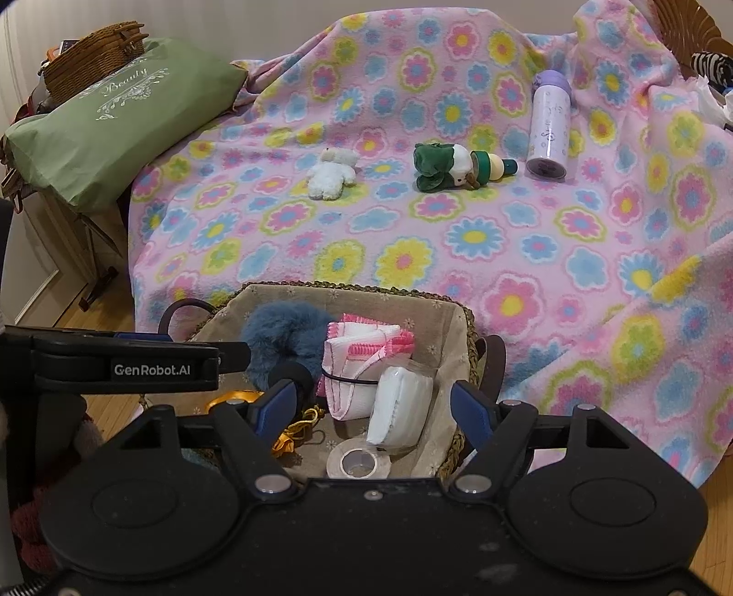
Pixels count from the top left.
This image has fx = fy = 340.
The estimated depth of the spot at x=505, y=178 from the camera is 448 millimetres.
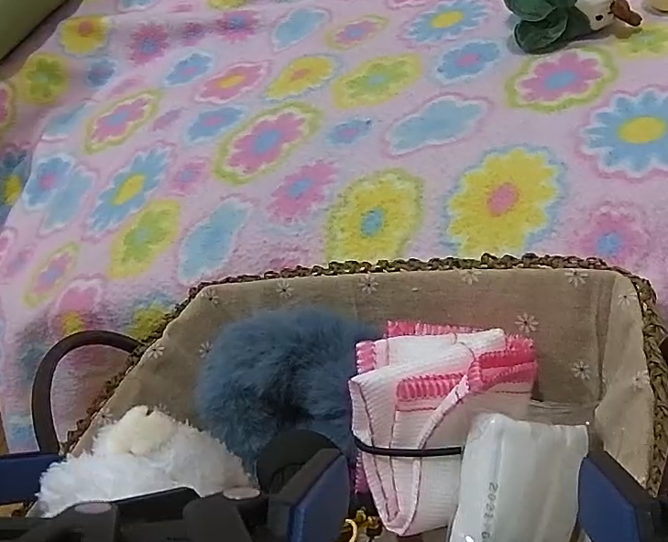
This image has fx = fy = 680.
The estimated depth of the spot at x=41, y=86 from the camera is 582 millimetres.
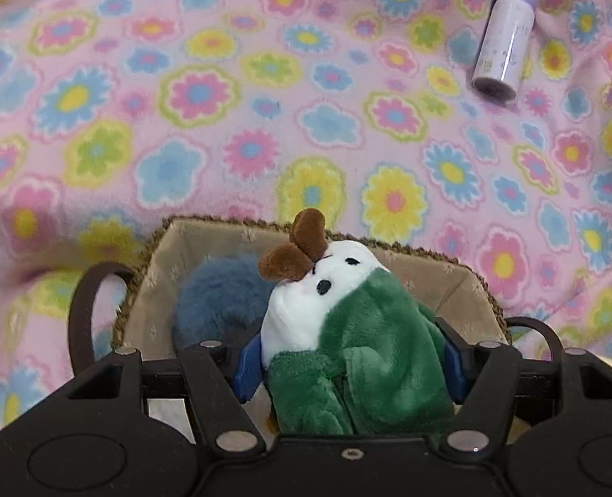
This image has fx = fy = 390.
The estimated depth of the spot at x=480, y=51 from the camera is 436 millimetres.
